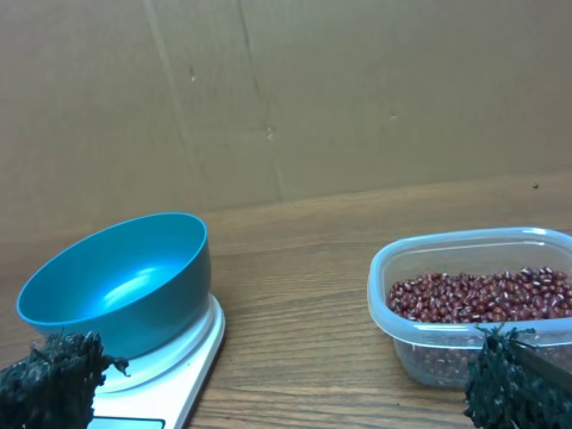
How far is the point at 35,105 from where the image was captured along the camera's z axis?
2.184 feet

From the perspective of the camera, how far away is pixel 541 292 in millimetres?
288

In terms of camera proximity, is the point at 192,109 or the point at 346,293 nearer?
the point at 346,293

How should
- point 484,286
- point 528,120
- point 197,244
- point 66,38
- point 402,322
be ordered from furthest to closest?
point 66,38
point 528,120
point 197,244
point 484,286
point 402,322

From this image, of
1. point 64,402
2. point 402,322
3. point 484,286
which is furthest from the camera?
point 484,286

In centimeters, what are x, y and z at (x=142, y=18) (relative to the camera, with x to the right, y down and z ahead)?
(-21.2, -29.0, 57.0)

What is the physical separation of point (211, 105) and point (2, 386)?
583 mm

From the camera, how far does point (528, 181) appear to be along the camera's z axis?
0.533 meters

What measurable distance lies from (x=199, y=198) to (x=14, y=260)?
0.335 metres

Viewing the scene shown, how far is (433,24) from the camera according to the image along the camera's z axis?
1.645 feet

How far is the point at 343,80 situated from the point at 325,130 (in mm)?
78

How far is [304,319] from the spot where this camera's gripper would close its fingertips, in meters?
0.293

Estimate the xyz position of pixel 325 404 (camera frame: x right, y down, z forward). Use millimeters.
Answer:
(30, 143, 290)

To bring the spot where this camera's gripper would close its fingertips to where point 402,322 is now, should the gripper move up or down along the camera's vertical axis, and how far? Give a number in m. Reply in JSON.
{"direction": "down", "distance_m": 0.035}

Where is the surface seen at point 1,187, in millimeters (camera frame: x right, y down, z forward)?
(-556, -52, 759)

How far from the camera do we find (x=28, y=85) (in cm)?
65.1

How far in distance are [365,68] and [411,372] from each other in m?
0.415

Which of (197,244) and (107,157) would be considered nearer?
(197,244)

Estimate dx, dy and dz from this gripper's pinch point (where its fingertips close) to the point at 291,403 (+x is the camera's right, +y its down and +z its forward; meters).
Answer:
(0.003, 0.111, 0.203)

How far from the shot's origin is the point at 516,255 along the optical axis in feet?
1.034

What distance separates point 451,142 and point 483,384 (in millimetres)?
530

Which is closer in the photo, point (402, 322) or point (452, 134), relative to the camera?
point (402, 322)

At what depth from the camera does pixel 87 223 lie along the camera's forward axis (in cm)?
75.6

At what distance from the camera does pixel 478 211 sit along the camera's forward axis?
493 millimetres

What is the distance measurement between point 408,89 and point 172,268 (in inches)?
15.64

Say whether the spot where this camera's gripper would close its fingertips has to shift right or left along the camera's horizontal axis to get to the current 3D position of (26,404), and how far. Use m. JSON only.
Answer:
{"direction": "left", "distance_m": 0.048}

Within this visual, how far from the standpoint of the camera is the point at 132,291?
408mm
